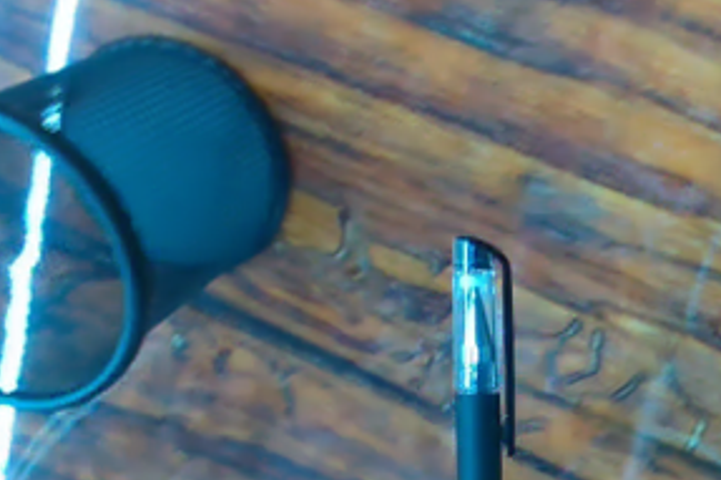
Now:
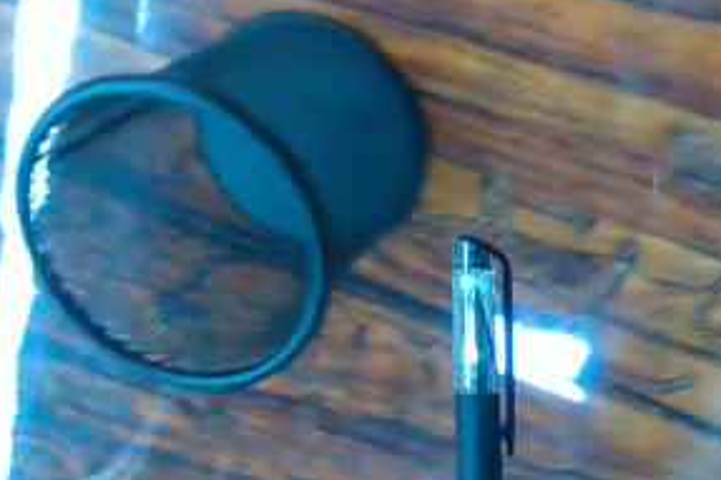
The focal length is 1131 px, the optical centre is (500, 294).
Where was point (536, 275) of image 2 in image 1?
[392, 310]
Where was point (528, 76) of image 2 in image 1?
[387, 116]
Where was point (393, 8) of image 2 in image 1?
[257, 40]
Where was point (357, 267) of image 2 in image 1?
[217, 292]
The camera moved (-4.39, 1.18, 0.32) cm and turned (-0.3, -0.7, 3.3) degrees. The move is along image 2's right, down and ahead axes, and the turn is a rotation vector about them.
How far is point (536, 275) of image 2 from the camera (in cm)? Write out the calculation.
Same point in image 1: (392, 310)
Lens distortion: small
With the camera's turn undone = (392, 310) rotated by (0.3, 0.7, -3.3) degrees = (407, 310)
Disparity in x = 407 - 536 = -129 px
Pixels from centre = 407 - 500 = -93 px
Depth = (focal length * move right - pixels from centre * move ahead) / disparity = (1131 * (-4.39) - (-93) * 0.32) / (-129) = (-4965.09 - (-29.76)) / (-129) = -4935.33 / (-129) = 38.3 cm
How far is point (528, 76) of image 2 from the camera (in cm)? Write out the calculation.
Same point in image 1: (387, 116)
Lens distortion: small
With the camera's turn undone = (387, 116) rotated by (0.3, 0.7, -3.3) degrees = (391, 117)
Disparity in x = 391 - 528 = -137 px
Pixels from centre = 391 - 500 = -109 px
Depth = (focal length * move right - pixels from centre * move ahead) / disparity = (1131 * (-4.39) - (-109) * 0.32) / (-137) = (-4965.09 - (-34.88)) / (-137) = -4930.21 / (-137) = 36.0 cm
